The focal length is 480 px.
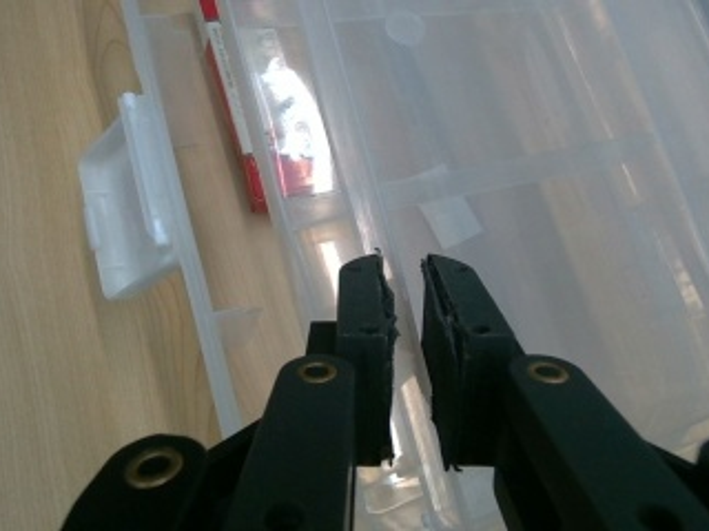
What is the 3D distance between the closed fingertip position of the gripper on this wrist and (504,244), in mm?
102

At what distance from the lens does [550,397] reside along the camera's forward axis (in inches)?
2.62

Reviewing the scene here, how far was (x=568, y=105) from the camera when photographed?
0.219 metres

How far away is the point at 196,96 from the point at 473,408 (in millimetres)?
270

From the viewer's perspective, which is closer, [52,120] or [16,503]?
[16,503]

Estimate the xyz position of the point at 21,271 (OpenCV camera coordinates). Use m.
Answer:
(-0.168, 0.003, 0.242)

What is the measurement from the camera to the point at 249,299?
10.45 inches

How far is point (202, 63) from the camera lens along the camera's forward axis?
29.6 cm

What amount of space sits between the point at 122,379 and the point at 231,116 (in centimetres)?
15.9

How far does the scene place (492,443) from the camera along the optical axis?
8.1cm

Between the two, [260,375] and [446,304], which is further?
[260,375]

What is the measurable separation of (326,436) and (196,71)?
0.944 feet

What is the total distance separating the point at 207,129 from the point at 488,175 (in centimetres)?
17.1

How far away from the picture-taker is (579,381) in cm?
7.0

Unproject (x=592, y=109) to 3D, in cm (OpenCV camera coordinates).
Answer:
(11.0, -7.2, 22.1)

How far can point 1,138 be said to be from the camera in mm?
256

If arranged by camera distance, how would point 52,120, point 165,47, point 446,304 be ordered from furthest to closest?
point 165,47 > point 52,120 > point 446,304

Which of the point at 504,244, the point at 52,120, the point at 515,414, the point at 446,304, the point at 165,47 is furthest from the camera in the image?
the point at 165,47

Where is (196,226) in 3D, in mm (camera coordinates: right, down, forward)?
(-88, -22, 269)

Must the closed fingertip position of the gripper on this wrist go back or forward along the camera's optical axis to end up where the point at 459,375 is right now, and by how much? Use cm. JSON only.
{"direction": "back", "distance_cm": 3.2}

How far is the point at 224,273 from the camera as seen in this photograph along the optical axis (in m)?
0.266

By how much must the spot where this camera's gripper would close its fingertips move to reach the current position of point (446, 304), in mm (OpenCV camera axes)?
(7, -1, -20)

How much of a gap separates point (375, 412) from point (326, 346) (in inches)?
0.59

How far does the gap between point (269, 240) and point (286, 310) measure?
4.2 centimetres

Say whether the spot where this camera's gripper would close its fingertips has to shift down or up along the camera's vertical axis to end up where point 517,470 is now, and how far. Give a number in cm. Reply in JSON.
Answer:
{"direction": "down", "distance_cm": 2.2}

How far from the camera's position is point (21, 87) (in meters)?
0.266
